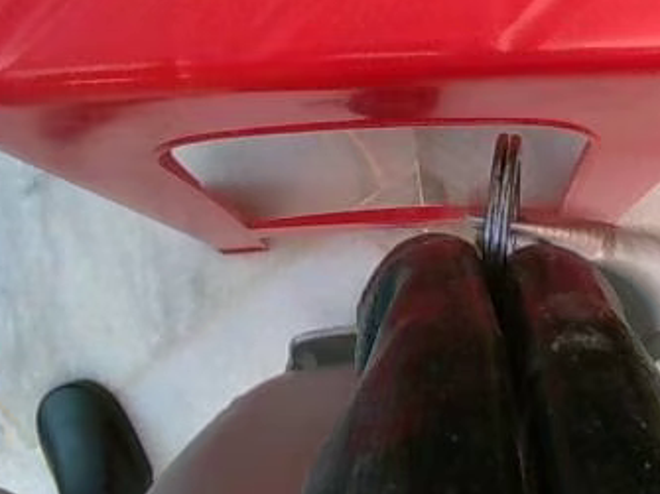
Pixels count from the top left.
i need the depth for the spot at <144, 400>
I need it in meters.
0.660
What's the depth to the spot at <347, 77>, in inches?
7.9
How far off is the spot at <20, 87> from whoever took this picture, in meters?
0.216
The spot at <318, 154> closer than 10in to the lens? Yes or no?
no
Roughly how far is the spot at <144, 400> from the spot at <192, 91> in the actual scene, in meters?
0.491
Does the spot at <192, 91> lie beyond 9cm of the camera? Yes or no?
yes
